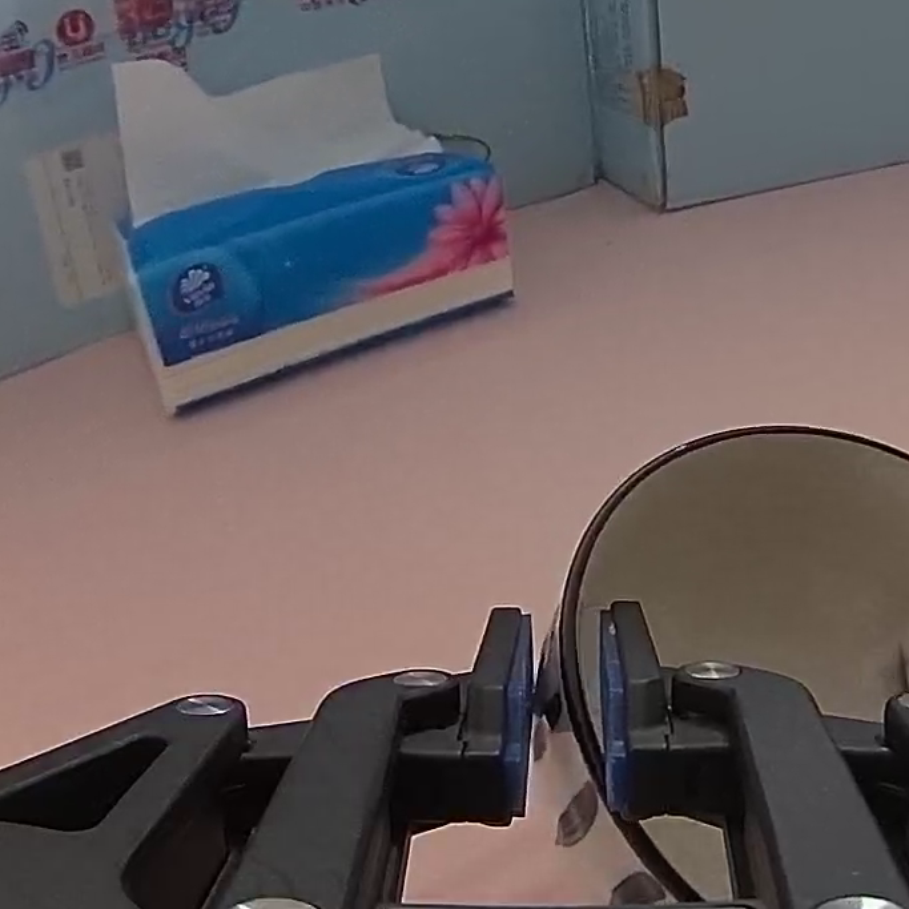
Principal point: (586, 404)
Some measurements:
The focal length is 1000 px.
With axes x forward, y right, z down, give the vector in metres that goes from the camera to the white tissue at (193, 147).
(0.376, -0.154, -0.103)
